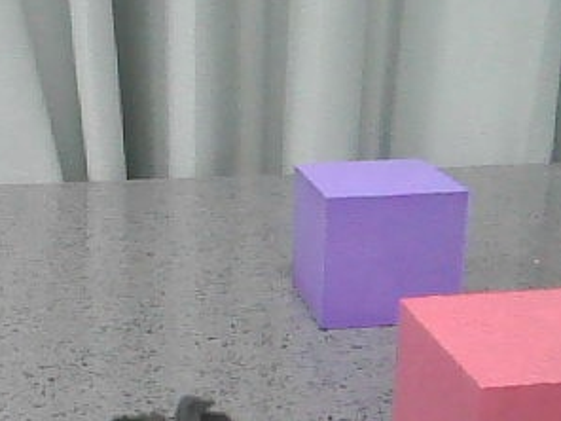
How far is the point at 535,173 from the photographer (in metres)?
0.67

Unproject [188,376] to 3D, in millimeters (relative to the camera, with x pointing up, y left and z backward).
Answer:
(-65, 36, -361)

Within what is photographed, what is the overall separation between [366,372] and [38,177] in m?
0.35

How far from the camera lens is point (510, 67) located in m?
0.68

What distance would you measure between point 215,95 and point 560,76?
0.803ft

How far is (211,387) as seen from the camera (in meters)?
0.35

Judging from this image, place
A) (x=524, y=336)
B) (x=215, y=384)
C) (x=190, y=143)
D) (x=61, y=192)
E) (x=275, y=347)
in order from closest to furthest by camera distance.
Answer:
(x=524, y=336), (x=215, y=384), (x=275, y=347), (x=61, y=192), (x=190, y=143)

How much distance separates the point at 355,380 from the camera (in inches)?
14.24

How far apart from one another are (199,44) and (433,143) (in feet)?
0.61

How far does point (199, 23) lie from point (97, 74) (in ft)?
0.26

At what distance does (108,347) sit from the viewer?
38.3cm

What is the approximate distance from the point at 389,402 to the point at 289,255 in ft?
0.54

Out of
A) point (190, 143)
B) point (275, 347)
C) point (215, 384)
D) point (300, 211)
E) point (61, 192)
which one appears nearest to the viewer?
point (215, 384)

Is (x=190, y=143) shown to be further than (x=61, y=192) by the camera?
Yes

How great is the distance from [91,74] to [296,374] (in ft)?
1.12

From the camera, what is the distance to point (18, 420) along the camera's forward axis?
0.32m

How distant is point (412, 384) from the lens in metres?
0.28

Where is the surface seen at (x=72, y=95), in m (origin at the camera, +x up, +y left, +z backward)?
(0.082, 0.147, -0.653)

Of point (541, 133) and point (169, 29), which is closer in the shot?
point (169, 29)

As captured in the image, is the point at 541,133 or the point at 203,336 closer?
the point at 203,336

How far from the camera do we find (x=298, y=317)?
0.42 m

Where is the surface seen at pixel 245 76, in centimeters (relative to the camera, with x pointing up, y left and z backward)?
(9.7, 2.6, -68.1)

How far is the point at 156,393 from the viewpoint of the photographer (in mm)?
346
